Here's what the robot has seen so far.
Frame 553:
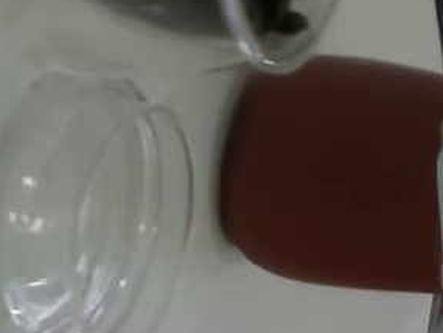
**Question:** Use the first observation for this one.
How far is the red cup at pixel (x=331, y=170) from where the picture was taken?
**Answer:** Its depth is about 13.9 in.

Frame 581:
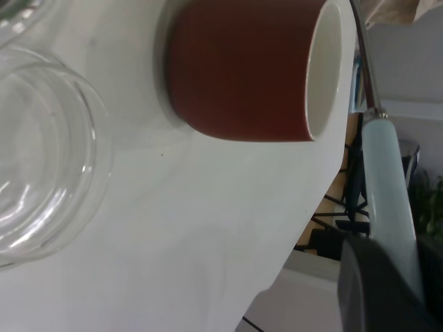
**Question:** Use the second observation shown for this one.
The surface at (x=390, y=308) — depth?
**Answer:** It's about 3.2 in away.

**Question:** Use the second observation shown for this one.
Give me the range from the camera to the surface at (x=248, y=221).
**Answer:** Around 16.8 in.

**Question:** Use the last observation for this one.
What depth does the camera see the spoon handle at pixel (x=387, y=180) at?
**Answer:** 4.7 in from the camera.

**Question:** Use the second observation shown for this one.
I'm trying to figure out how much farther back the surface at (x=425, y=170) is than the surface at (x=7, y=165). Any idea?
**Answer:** About 181.5 in.

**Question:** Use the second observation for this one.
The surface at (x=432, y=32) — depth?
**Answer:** It's 56.1 in away.

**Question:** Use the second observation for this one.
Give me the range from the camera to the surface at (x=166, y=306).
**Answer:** It's about 12.2 in away.

